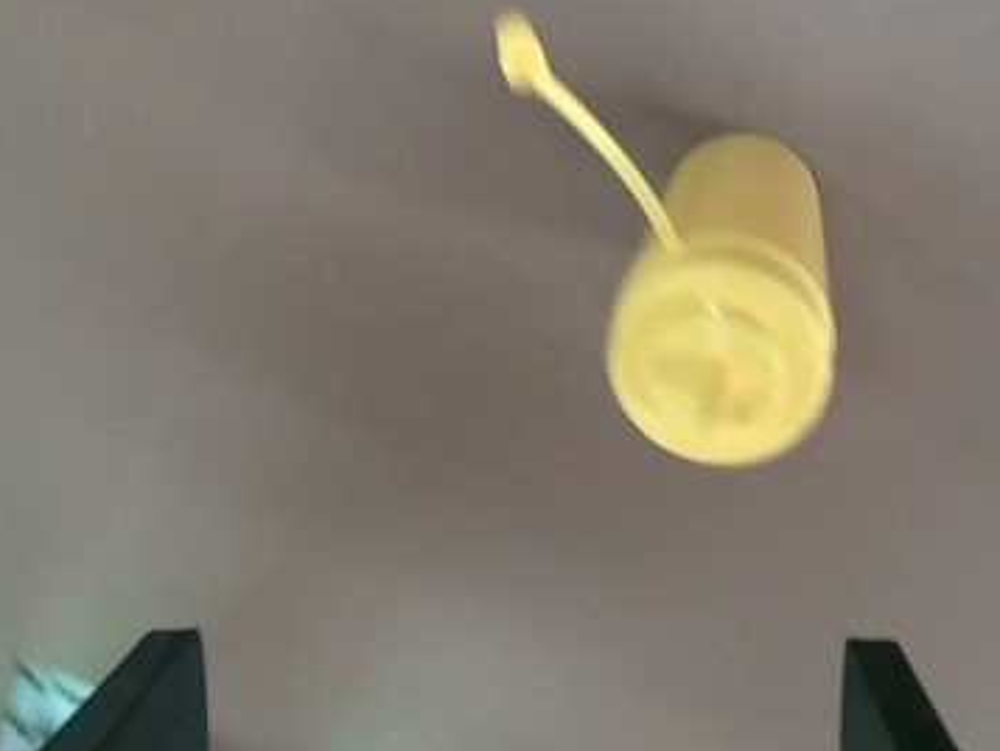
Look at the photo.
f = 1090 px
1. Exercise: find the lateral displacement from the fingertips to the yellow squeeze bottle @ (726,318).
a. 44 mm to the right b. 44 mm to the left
a
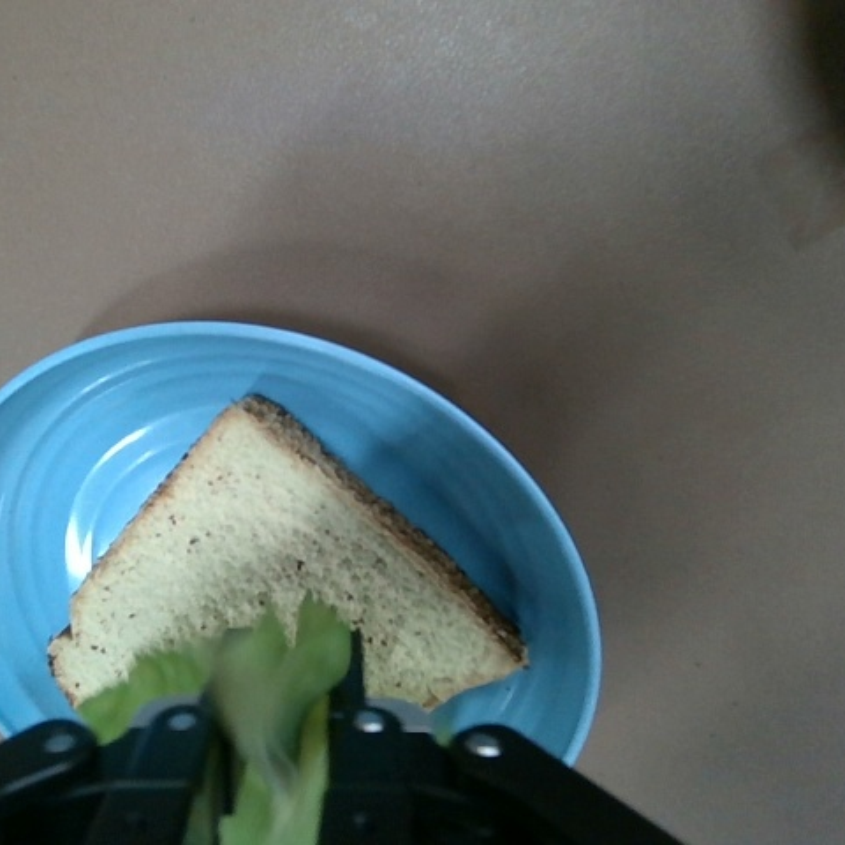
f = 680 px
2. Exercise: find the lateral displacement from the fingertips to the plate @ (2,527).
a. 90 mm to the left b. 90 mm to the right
a
